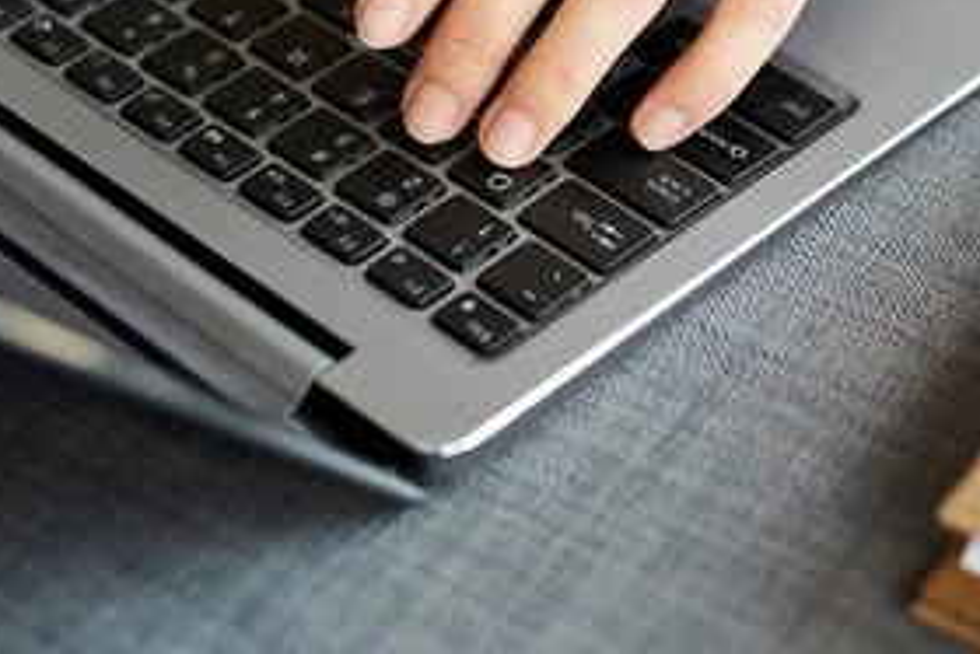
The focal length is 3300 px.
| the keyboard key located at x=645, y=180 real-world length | 26 millimetres |
